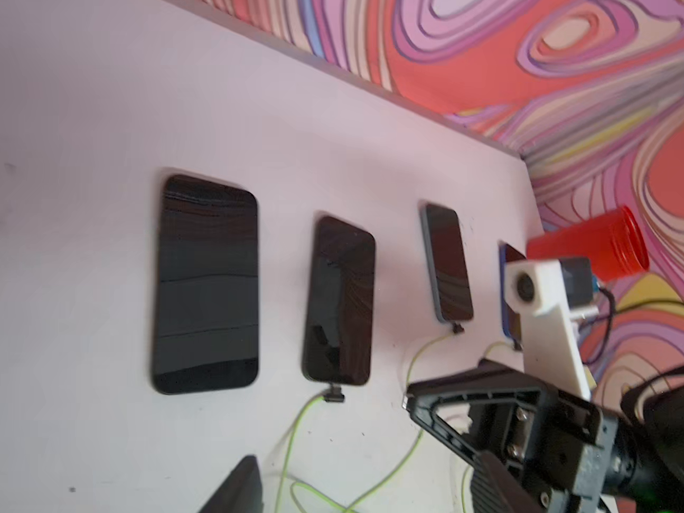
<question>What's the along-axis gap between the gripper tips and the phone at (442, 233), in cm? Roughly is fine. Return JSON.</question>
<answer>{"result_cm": 38}</answer>
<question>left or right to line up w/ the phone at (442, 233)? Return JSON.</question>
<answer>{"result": "right"}</answer>
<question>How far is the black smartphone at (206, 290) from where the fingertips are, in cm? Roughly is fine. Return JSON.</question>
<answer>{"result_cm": 20}</answer>
